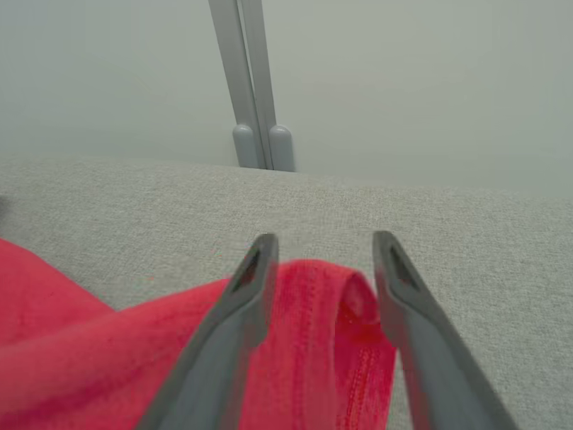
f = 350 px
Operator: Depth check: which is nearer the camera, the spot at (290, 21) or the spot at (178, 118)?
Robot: The spot at (290, 21).
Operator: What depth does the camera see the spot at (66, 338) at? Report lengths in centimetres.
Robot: Approximately 15.2 cm.
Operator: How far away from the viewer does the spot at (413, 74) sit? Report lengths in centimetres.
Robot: Approximately 49.1 cm.
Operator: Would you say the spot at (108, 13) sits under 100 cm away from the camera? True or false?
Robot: True.
